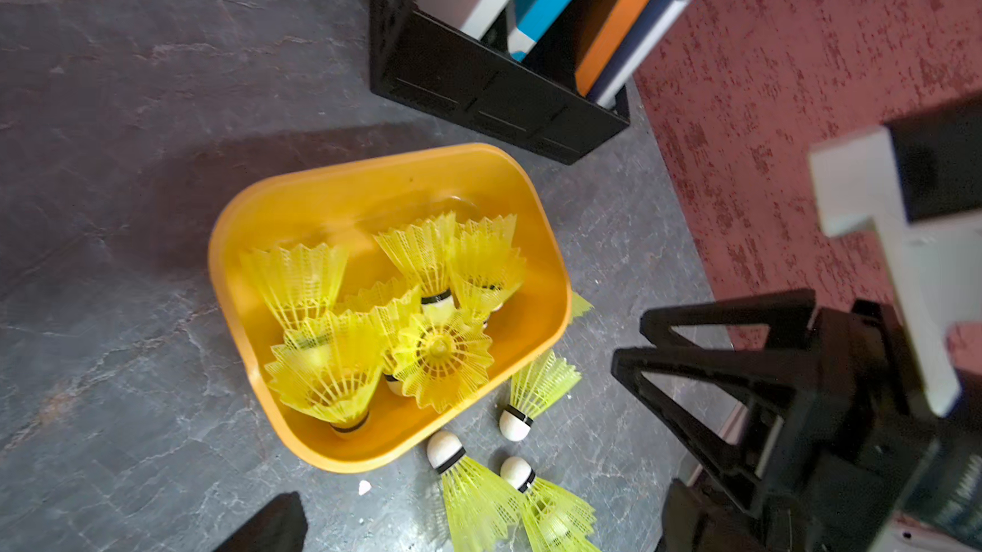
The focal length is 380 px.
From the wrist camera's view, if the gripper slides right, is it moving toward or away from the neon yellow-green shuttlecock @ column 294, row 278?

Away from.

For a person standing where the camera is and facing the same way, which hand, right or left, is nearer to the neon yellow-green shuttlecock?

Left.

